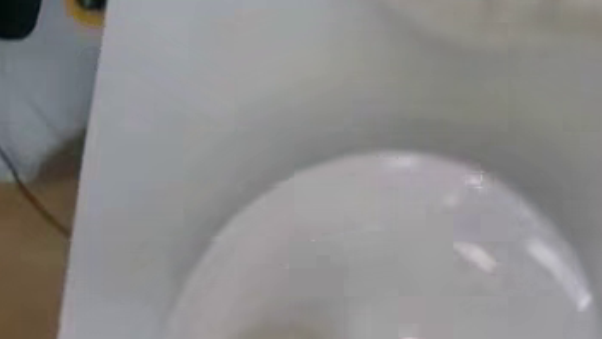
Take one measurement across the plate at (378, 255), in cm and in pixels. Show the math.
Real size ≈ 28.3 cm
Edges: (183, 285), (589, 285)
Size in the image = 589 − 183 = 406 px
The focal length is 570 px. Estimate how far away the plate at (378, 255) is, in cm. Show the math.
Depth = focal length × real size ÷ size in the image = 570 × 28.3 ÷ 406 = 39.7 cm
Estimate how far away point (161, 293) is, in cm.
38.6
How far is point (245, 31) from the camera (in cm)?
39.3
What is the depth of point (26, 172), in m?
0.904
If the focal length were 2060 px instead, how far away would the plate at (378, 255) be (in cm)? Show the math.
Depth = focal length × real size ÷ size in the image = 2060 × 28.3 ÷ 406 = 143.6 cm
